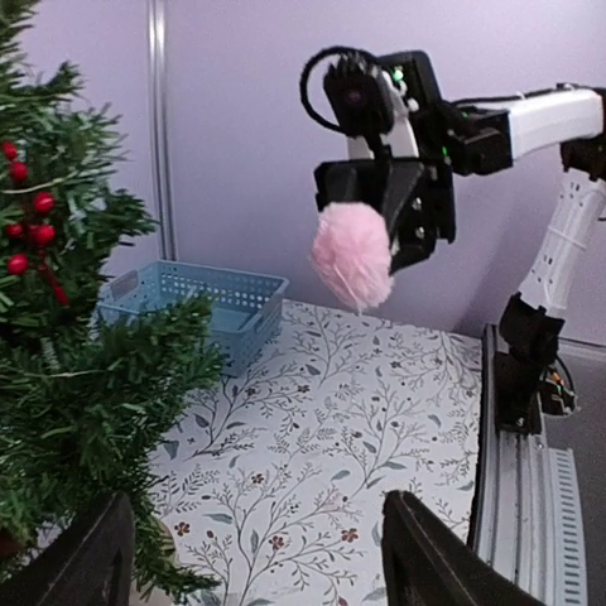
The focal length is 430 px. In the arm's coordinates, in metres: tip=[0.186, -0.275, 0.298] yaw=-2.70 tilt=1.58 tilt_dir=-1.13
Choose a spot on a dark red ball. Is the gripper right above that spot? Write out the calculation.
Dark red ball: pixel (42, 202)
Spot straight below the gripper: below the picture
Offset right in the picture ≈ -0.087 m
Offset up in the picture ≈ 0.095 m
Picture right, in the arm's axes = (cos(yaw), sin(yaw)) = (cos(-2.70), sin(-2.70)) = (-0.904, -0.427)
Picture up, in the arm's axes = (-sin(yaw), cos(yaw)) = (0.427, -0.904)
Move = offset right · picture right + offset up · picture up = -0.087 · (-0.904, -0.427) + 0.095 · (0.427, -0.904) = (0.119, -0.049) m
Goal = tip + move = (0.186, -0.275) + (0.119, -0.049) = (0.305, -0.324) m
Distance to move = √(0.119² + (-0.049)²) = 0.129 m
Lined up (within 0.02 m)? 0.129 ≥ 0.02, so no
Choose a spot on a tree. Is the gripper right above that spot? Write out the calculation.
Tree: pixel (59, 409)
Spot straight below the gripper: below the picture
Offset right in the picture ≈ -0.109 m
Offset up in the picture ≈ 0.107 m
Picture right, in the arm's axes = (cos(yaw), sin(yaw)) = (cos(-2.70), sin(-2.70)) = (-0.904, -0.427)
Picture up, in the arm's axes = (-sin(yaw), cos(yaw)) = (0.427, -0.904)
Move = offset right · picture right + offset up · picture up = -0.109 · (-0.904, -0.427) + 0.107 · (0.427, -0.904) = (0.144, -0.050) m
Goal = tip + move = (0.186, -0.275) + (0.144, -0.050) = (0.330, -0.325) m
Distance to move = √(0.144² + (-0.050)²) = 0.152 m
Lined up (within 0.02 m)? 0.152 ≥ 0.02, so no
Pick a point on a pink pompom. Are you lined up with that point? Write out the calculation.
Pink pompom: pixel (351, 258)
Spot straight below the gripper: below the picture
Offset right in the picture ≈ 0.047 m
Offset up in the picture ≈ 0.140 m
Picture right, in the arm's axes = (cos(yaw), sin(yaw)) = (cos(-2.70), sin(-2.70)) = (-0.904, -0.427)
Picture up, in the arm's axes = (-sin(yaw), cos(yaw)) = (0.427, -0.904)
Move = offset right · picture right + offset up · picture up = 0.047 · (-0.904, -0.427) + 0.140 · (0.427, -0.904) = (0.017, -0.147) m
Goal = tip + move = (0.186, -0.275) + (0.017, -0.147) = (0.203, -0.422) m
Distance to move = √(0.017² + (-0.147)²) = 0.148 m
Lined up (within 0.02 m)? 0.148 ≥ 0.02, so no
